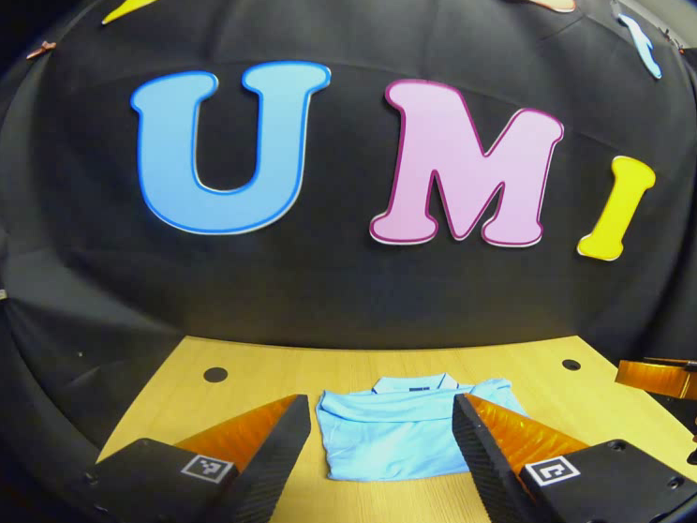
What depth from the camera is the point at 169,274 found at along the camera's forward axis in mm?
536

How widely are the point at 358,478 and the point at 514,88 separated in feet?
2.48

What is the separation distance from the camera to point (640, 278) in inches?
20.70

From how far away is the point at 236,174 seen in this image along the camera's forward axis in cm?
43.8

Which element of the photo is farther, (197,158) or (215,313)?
(215,313)

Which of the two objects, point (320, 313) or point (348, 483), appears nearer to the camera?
point (348, 483)

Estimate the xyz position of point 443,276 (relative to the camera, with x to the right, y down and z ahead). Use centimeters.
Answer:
(18.4, 3.2, 55.8)

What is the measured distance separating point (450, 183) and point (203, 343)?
0.70m

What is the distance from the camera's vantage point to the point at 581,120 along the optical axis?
37.9cm

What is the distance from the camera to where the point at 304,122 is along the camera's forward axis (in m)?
0.41

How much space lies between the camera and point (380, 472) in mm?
339

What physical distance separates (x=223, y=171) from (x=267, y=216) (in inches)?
4.55

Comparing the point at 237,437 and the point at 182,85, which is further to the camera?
the point at 182,85

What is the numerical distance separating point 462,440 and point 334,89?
1.609ft

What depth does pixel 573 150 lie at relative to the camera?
412mm

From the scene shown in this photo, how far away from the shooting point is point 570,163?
1.394ft

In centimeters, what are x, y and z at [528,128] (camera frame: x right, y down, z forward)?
(30.6, -26.9, 40.6)
